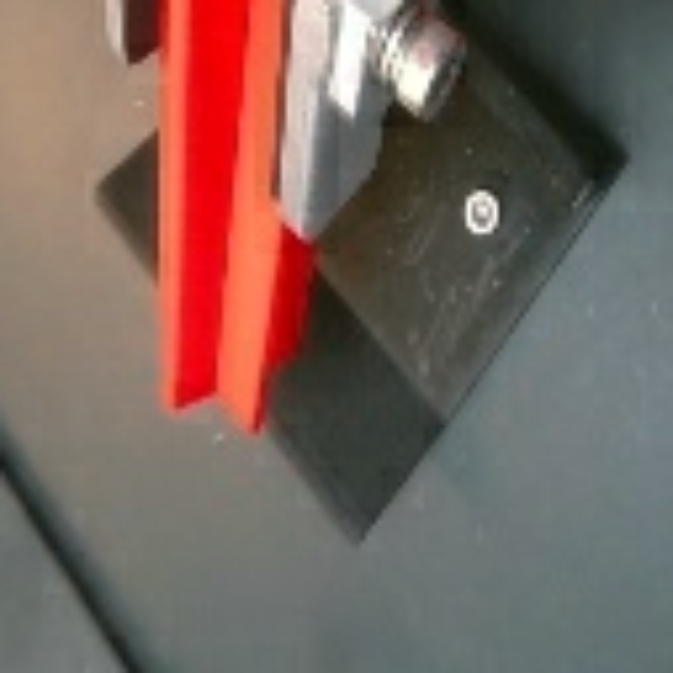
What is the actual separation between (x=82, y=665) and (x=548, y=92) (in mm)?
233

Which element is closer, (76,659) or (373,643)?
(373,643)

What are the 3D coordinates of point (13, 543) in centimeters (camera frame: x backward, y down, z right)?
(-33.1, 6.5, -13.3)

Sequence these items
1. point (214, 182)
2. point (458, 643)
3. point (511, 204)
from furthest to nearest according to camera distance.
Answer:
point (458, 643) → point (511, 204) → point (214, 182)

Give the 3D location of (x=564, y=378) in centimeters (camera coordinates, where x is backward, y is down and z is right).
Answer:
(-25.5, 0.9, 6.5)

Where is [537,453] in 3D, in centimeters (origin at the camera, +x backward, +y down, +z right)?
(-26.2, 2.5, 5.9)

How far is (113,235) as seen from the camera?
1.020 feet

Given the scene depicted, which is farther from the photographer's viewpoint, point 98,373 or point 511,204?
point 98,373

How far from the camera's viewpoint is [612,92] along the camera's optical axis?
0.785 ft

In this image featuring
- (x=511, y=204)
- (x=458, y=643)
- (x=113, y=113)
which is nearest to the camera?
(x=511, y=204)

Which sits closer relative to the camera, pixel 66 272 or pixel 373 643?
pixel 373 643

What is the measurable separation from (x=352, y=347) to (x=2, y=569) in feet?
0.553

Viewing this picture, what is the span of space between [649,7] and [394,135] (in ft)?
0.237

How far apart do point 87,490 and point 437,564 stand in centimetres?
14.4

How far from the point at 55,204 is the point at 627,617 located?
22.7cm

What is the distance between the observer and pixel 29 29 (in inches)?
12.33

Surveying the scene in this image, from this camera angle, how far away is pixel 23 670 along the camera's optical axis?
0.318m

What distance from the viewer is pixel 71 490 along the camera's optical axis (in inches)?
13.28

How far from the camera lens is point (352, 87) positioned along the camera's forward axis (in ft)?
0.360

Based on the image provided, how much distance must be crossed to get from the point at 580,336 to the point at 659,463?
0.108 ft

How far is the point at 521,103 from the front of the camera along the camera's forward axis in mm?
189

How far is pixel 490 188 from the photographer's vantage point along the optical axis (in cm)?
24.7

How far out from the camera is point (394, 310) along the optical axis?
0.867 feet
